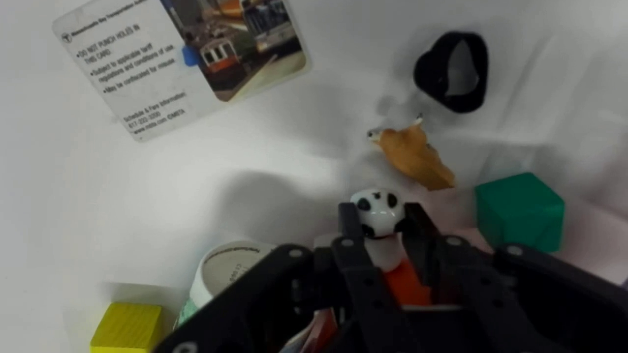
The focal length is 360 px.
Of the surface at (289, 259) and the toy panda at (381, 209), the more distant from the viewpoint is the toy panda at (381, 209).
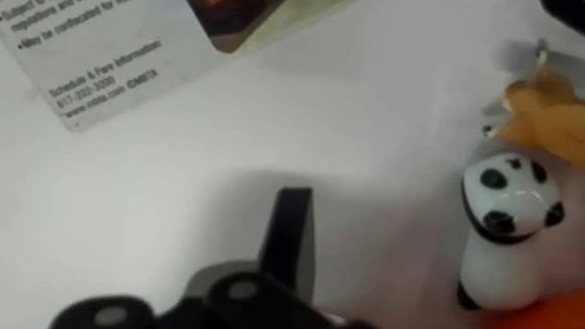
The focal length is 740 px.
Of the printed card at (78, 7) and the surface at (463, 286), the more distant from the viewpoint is the surface at (463, 286).
